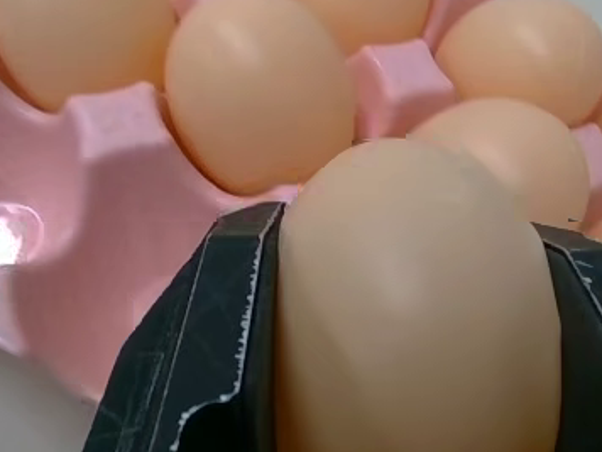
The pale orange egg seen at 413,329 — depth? Its depth is about 2.7 in.
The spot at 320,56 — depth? Its depth is about 5.6 in.
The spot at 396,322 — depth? Its depth is about 2.7 in.
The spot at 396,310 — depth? Its depth is about 2.8 in.
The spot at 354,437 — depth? Its depth is about 2.8 in.
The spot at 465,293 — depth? Its depth is about 2.8 in.
